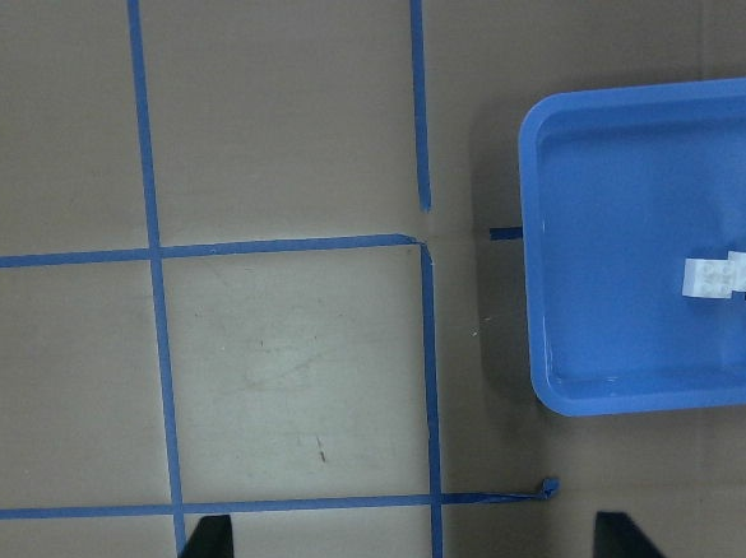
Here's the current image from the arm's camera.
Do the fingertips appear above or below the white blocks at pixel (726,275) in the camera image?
Below.
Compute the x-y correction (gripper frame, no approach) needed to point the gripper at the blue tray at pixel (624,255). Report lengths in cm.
Right 20.6 cm / up 6.3 cm.
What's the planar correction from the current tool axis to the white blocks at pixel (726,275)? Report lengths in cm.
Right 28.3 cm / up 4.6 cm.
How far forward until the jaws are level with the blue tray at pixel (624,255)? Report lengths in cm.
36.6 cm.
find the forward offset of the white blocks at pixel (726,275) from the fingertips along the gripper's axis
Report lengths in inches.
13.5 in.
